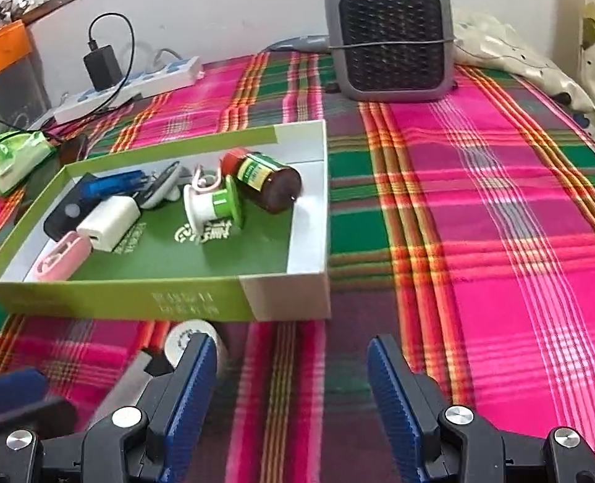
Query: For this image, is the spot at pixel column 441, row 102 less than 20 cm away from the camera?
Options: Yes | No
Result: No
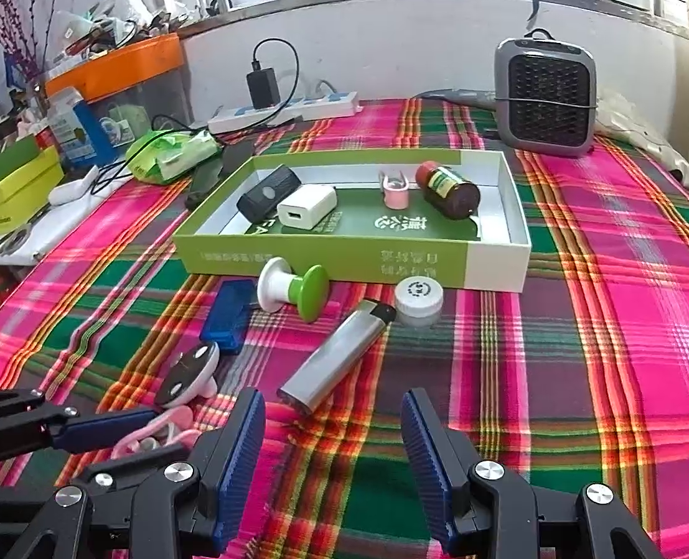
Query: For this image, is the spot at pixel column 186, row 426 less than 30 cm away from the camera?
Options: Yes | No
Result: Yes
